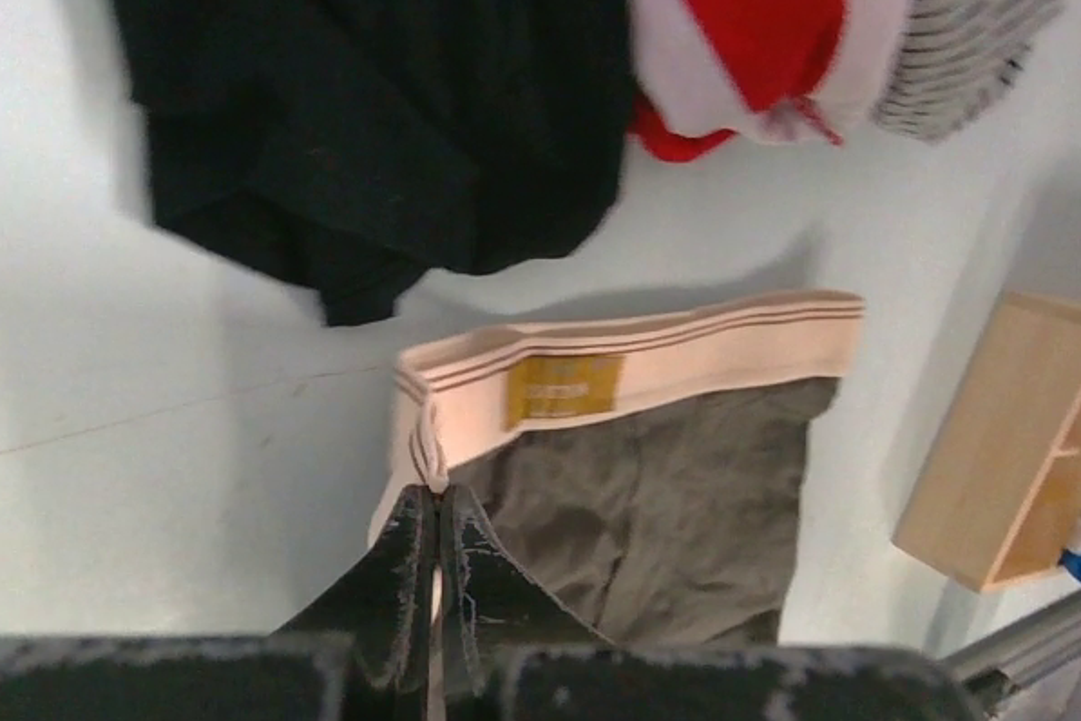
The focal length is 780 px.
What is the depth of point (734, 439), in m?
0.323
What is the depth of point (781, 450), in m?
0.339
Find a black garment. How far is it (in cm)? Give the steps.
Position in the image: (388, 104)
Endpoints: (149, 145), (621, 145)
Size in the image = 621 - 149 = 472 px
True size ≈ 12.0 cm
Depth = focal length · true size / size in the image = 780 · 12.0 / 472 = 19.8 cm
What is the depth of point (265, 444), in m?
0.240
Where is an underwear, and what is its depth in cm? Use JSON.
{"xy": [616, 428], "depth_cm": 28.9}
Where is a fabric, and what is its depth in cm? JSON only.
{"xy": [761, 40], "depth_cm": 19.9}
